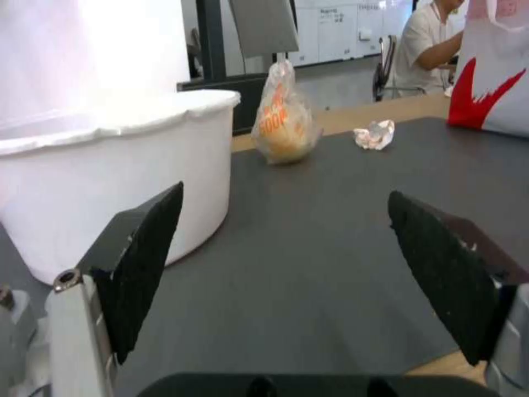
Query: The takeout bag at pixel <285, 133> from the white tissue at pixel <377, 137>, distance?
Result: Roughly 15.0 cm.
Query: Depth to the takeout bag at pixel <285, 133>, please.
Result: It's roughly 35.3 cm from the lens.
Query: How big is the white tissue at pixel <377, 137> along its longest side?
Result: around 5.7 cm
Query: what depth is the white tissue at pixel <377, 137> at
Result: Its depth is about 40.1 cm.
